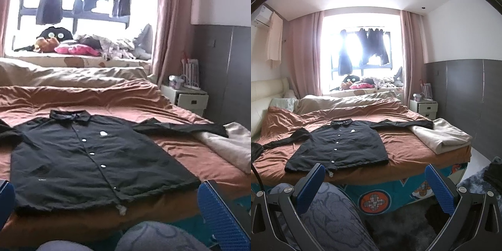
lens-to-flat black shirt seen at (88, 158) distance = 65.6cm.
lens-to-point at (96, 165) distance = 61.3cm.
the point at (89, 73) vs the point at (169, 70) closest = The point at (89, 73).
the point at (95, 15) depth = 269.1cm.
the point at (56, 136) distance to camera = 78.2cm.
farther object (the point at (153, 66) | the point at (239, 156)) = The point at (153, 66).
